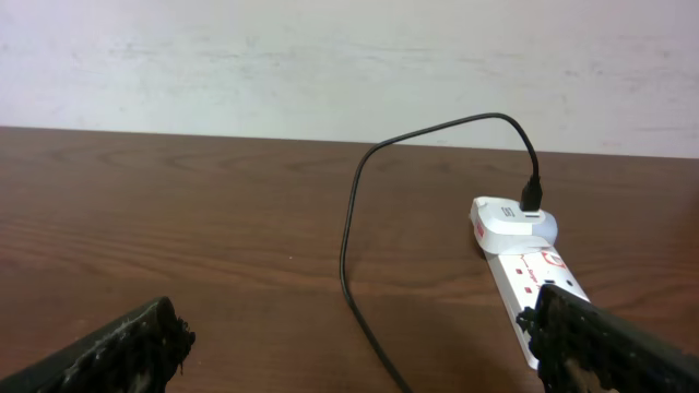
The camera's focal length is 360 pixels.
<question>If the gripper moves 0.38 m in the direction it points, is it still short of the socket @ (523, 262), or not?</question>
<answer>No.</answer>
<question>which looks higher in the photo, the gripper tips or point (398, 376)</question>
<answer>The gripper tips.</answer>
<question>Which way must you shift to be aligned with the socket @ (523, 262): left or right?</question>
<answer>Right.</answer>
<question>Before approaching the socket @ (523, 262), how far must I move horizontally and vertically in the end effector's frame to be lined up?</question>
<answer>0.160 m to the right, 0.118 m down.</answer>
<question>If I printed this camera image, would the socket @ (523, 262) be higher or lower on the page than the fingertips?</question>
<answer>Higher.</answer>
